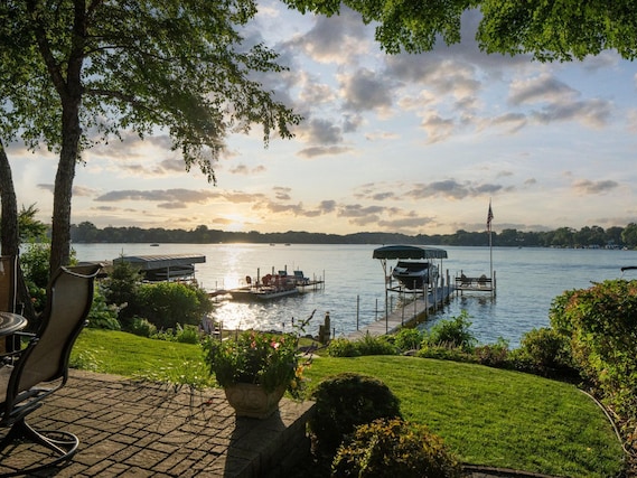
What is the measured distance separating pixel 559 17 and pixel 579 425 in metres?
5.53

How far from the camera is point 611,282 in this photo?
6985 millimetres

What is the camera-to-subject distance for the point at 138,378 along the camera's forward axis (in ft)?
17.3

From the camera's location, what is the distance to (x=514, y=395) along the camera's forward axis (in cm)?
690

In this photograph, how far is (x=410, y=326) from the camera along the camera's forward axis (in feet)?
86.4

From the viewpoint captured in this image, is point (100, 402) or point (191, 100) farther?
point (191, 100)

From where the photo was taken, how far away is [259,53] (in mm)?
10875

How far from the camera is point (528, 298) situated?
150ft

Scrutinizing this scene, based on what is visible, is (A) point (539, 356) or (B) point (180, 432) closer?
(B) point (180, 432)

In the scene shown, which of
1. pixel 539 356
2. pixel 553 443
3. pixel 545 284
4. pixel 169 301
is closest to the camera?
pixel 553 443

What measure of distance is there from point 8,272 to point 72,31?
625 centimetres

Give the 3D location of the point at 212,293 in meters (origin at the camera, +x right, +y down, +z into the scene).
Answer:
(-9.73, 5.04, 41.09)

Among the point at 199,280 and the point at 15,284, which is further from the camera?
the point at 199,280

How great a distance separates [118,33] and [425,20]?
694cm

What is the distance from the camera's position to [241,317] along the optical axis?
105 feet

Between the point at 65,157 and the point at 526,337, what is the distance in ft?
35.3

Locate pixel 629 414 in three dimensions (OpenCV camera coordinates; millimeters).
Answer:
(3708, 2094, 5212)

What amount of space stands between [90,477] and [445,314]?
112 ft

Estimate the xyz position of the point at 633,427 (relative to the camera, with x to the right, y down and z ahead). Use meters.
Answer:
(3.69, 2.21, 5.13)

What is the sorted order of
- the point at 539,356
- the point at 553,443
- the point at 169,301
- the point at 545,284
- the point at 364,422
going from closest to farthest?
the point at 364,422 → the point at 553,443 → the point at 539,356 → the point at 169,301 → the point at 545,284

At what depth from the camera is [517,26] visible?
23.3 ft

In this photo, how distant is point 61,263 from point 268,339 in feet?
23.1

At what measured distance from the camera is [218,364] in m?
4.06
